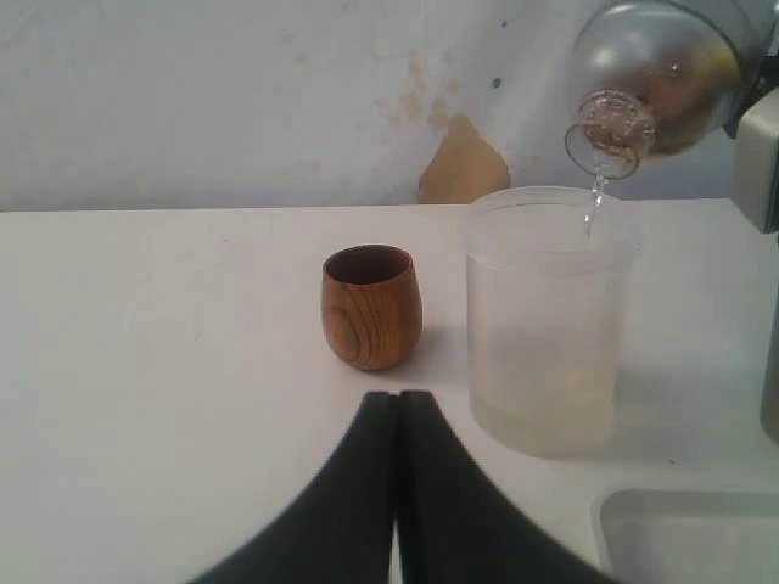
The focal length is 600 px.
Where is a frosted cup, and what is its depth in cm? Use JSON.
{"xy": [548, 324], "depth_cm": 31.8}
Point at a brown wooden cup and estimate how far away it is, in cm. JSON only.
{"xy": [371, 303], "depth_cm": 40.2}
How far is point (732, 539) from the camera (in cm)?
31.5
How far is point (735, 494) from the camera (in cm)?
33.1
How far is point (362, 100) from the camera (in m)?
0.676
